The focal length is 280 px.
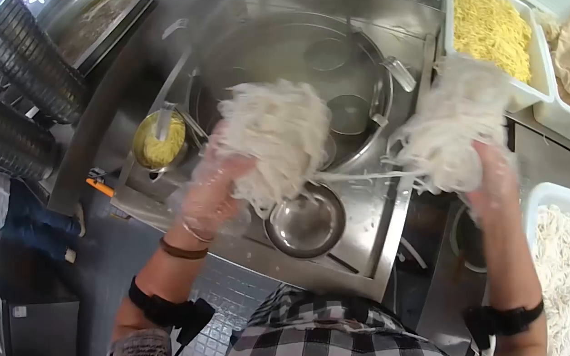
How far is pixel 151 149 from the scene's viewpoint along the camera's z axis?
634mm

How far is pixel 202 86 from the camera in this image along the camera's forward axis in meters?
0.681

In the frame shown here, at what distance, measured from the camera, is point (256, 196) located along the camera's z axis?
0.978 feet

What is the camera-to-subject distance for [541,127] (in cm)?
56.6

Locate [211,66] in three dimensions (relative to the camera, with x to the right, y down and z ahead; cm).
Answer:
(-20.8, -29.8, 70.1)

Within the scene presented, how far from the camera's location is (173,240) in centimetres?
30.0

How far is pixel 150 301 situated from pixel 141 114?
94.1 cm

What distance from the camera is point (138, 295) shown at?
291mm

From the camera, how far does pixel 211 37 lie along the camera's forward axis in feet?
2.366

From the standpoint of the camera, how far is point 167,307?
0.984 feet

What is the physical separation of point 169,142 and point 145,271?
396mm

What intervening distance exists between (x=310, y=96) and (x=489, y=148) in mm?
183

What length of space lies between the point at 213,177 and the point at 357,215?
383 millimetres

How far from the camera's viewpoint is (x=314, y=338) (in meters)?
0.227

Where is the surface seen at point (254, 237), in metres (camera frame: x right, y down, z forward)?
(-0.062, 0.117, 0.545)

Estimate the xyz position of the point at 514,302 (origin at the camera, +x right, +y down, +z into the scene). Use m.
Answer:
(0.259, 0.151, 0.218)
